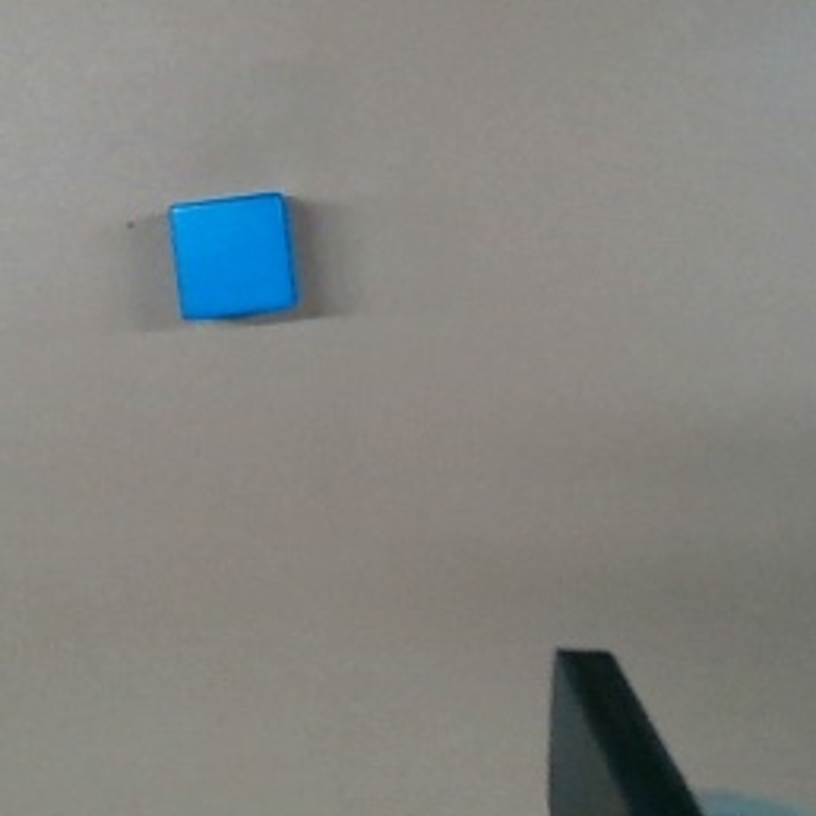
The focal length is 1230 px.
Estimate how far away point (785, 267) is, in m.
0.56
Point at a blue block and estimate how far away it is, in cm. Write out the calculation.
Location: (232, 245)
Edge pixels: (174, 265), (290, 250)
Apparent span = sqrt((290 - 174)^2 + (265 - 250)^2) = 117 px
Actual span: about 5.0 cm
Depth = focal length * actual span / apparent span = 1230 * 5.0 / 117 = 52.6 cm
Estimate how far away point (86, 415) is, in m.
0.57
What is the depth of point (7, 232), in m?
0.57
